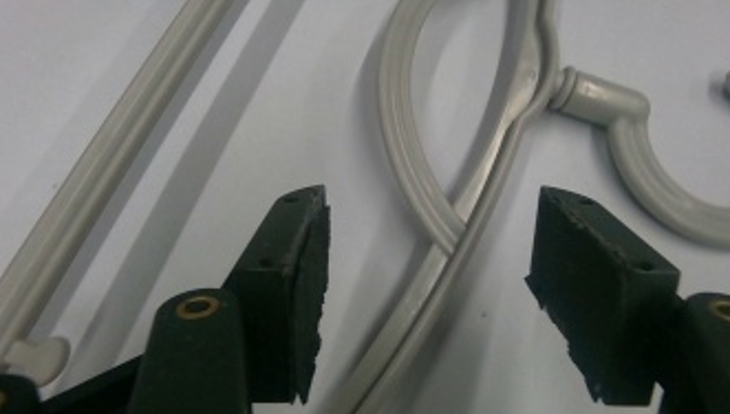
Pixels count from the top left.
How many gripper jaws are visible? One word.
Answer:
Two
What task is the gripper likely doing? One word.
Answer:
Grasping
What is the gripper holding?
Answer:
The gripper isn't holding anything; its jaws are open.
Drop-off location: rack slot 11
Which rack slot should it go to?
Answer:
It should go to rack slot 11.
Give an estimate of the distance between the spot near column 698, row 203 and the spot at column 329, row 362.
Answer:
0.117m
